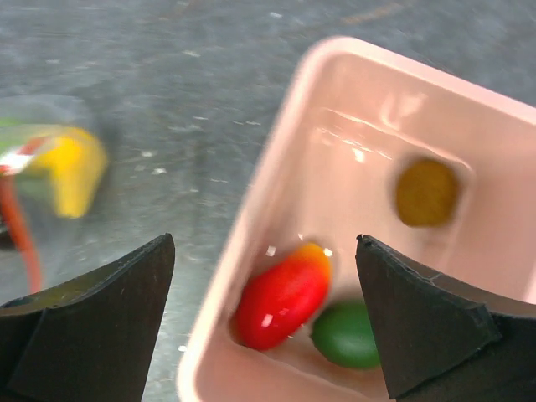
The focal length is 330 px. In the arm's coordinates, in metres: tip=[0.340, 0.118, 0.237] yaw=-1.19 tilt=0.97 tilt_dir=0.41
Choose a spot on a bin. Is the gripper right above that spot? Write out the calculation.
Bin: pixel (335, 67)
Where the gripper would land: (273, 232)
Offset right in the picture ≈ 0.049 m
Offset up in the picture ≈ 0.126 m
Picture right, in the arm's axes = (cos(yaw), sin(yaw)) = (cos(-1.19), sin(-1.19)) = (0.372, -0.928)
Picture up, in the arm's axes = (-sin(yaw), cos(yaw)) = (0.928, 0.372)
Move = offset right · picture right + offset up · picture up = 0.049 · (0.372, -0.928) + 0.126 · (0.928, 0.372) = (0.135, 0.001) m
New position = tip + move = (0.340, 0.118) + (0.135, 0.001) = (0.475, 0.119) m
Distance to move = √(0.135² + 0.001²) = 0.135 m
Lined up (within 0.02 m)? 0.135 ≥ 0.02, so no
